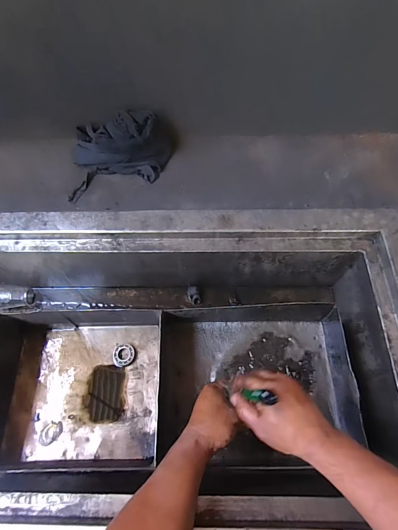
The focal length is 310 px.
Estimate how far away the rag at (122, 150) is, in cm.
61.8
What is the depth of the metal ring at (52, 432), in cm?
62.0
